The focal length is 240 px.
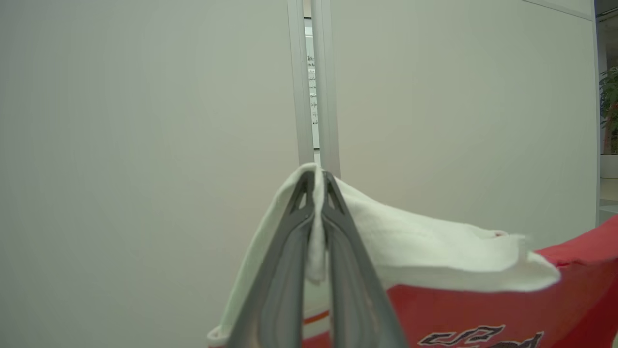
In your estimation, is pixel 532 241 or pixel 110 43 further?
pixel 532 241

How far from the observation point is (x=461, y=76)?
1.780 feet

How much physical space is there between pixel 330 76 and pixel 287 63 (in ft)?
0.287

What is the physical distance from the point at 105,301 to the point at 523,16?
3.651ft

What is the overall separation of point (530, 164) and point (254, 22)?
2.486 ft

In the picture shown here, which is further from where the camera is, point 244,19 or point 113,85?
point 244,19

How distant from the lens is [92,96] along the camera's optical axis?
35.0 cm

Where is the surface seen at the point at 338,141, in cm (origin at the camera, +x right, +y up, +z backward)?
(5.8, 5.0, -46.7)

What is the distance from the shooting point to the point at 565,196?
64.6 cm

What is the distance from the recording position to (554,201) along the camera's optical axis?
63.4cm

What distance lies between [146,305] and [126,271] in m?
0.065

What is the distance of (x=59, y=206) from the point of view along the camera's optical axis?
338 mm

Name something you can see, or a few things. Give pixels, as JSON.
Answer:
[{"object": "garment", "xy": [483, 305]}]

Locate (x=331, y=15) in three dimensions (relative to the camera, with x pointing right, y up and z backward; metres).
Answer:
(0.044, 0.299, -0.458)

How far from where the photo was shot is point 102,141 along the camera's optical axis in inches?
13.96

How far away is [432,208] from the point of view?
1.713ft

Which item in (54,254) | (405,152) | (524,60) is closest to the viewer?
(54,254)

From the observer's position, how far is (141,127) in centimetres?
37.1
